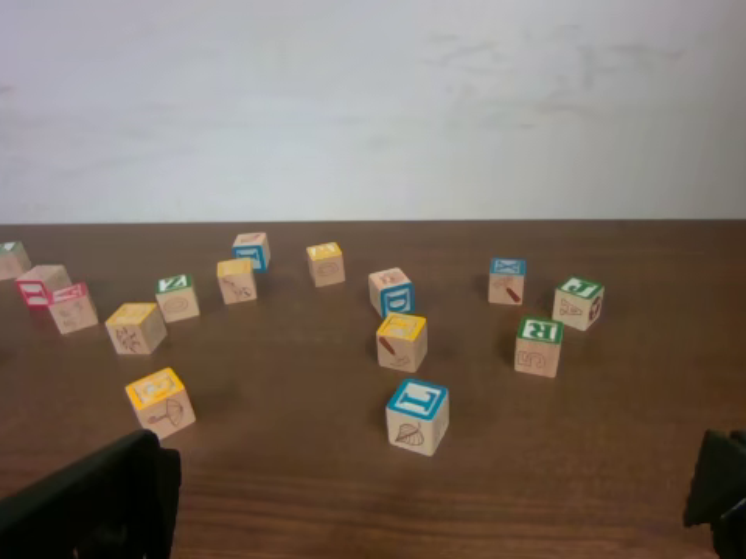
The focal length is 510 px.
How much more forward travel do the fingers need to be level with the green-faced cube seen at (578,297)?

In the gripper's forward direction, the gap from the tips to the green-faced cube seen at (578,297) measures 12.2 in.

L/R offset to the green-faced cube seen at (578,297) from the tips?

The side offset from the fingertips to the green-faced cube seen at (578,297) works out to 5.5 in to the right.

